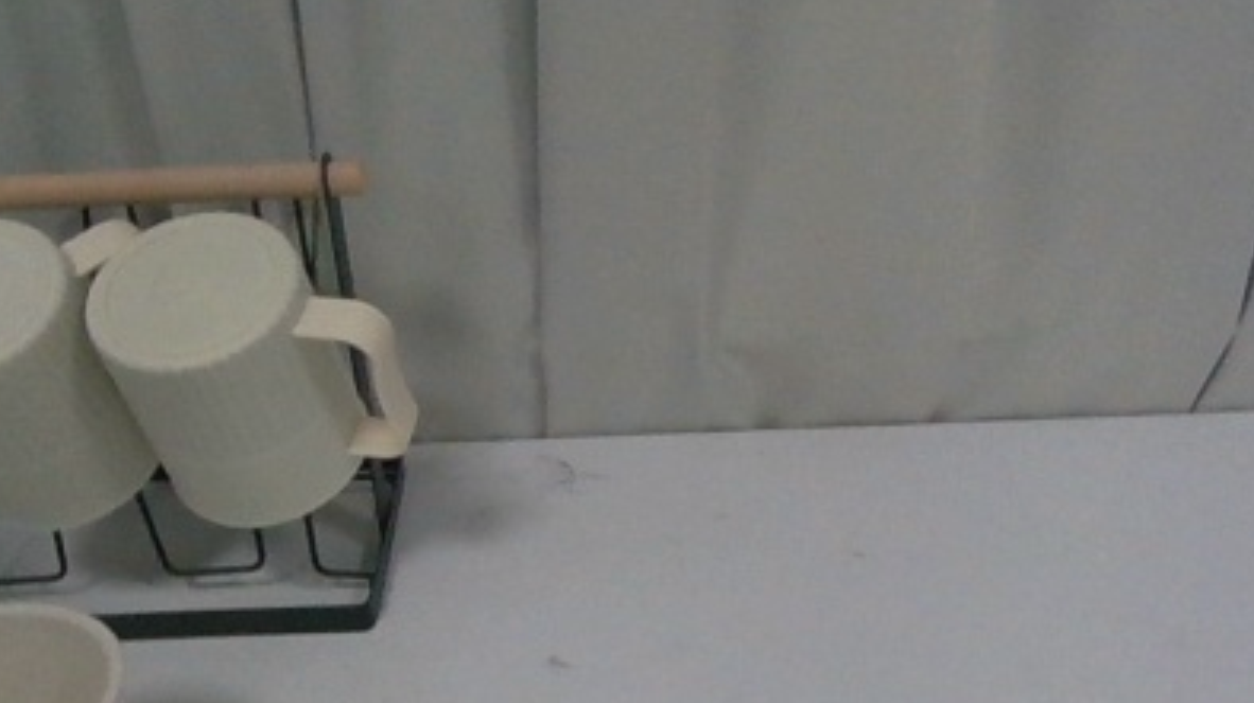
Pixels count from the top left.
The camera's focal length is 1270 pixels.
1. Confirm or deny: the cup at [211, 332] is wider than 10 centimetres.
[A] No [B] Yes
[A] No
